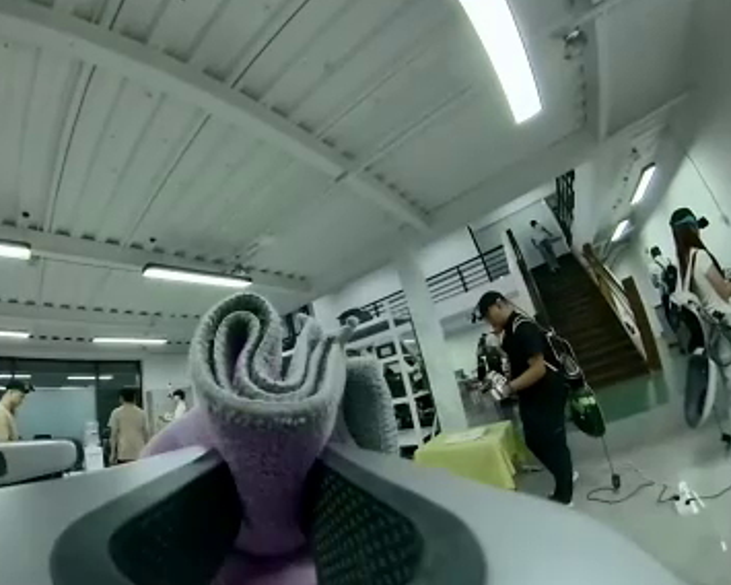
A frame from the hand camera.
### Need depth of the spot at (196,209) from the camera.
7.7 ft

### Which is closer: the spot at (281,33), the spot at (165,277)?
The spot at (281,33)

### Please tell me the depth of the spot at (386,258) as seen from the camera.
12.9 ft

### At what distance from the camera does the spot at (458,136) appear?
8.3 ft

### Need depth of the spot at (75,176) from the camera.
4.9 ft

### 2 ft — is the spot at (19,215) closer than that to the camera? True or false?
False

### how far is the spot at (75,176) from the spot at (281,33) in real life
5.6 ft

